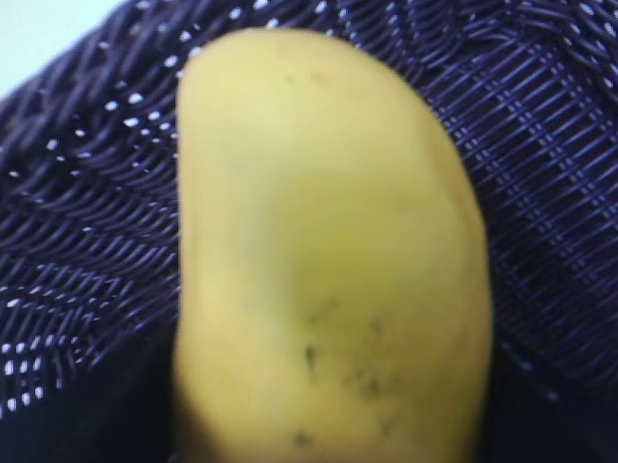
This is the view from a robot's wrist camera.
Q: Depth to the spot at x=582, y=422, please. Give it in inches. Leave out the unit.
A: 2.9
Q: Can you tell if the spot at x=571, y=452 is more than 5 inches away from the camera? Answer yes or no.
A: no
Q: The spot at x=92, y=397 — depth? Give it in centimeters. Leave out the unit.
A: 8.0
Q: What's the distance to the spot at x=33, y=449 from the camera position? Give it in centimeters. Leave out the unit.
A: 6.5
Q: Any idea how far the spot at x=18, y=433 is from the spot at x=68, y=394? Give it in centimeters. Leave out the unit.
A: 1.1
